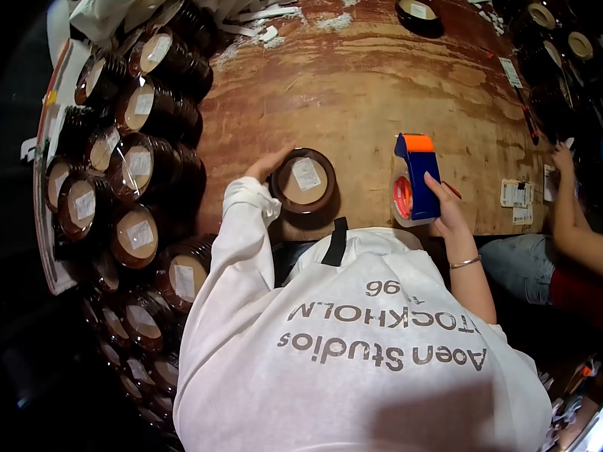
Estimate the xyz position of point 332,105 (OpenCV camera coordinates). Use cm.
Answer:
(7.5, -31.7, 54.5)

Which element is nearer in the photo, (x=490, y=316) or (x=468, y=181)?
(x=490, y=316)

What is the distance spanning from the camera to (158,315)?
0.39 metres

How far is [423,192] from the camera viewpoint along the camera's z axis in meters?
0.33

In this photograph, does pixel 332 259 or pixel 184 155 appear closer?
pixel 332 259

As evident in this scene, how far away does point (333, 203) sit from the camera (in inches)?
21.57

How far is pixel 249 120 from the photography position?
577 millimetres

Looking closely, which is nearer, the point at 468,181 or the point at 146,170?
the point at 146,170

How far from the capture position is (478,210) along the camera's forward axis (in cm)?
52.3

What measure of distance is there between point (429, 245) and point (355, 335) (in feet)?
1.49

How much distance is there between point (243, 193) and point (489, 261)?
0.78 meters

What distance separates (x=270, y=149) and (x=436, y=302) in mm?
523

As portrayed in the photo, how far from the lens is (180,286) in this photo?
0.45 m

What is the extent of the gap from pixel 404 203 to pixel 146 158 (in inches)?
21.75

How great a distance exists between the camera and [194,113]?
53.0 centimetres

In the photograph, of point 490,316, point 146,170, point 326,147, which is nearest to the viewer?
point 490,316

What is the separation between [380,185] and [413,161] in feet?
0.76

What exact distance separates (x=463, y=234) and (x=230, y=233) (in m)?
0.36

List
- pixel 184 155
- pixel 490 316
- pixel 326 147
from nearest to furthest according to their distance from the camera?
pixel 490 316
pixel 184 155
pixel 326 147

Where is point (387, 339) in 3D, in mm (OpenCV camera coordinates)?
(77, 106, 185)

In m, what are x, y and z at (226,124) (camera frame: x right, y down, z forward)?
(-0.219, -0.285, 0.588)

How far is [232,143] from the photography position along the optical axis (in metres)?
0.59

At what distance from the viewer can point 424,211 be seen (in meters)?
0.34
